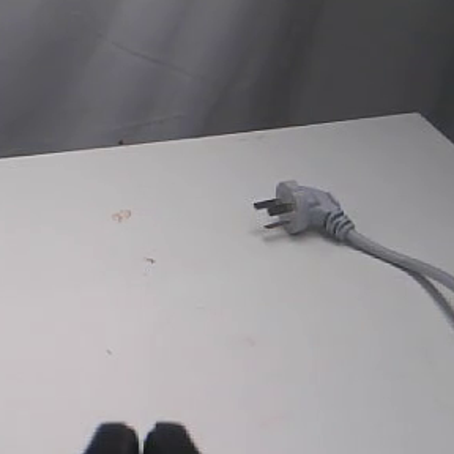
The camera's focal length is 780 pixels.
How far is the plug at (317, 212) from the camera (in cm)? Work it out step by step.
True size ≈ 6.0 cm
Edges: (261, 200), (351, 220)
Apparent size = √((351 − 261)² + (220 − 200)²) = 92 px
Depth = focal length × true size / apparent size = 780 × 6.0 / 92 = 50.9 cm
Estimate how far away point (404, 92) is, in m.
0.966
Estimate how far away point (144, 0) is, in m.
0.888
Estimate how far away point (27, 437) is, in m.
0.381
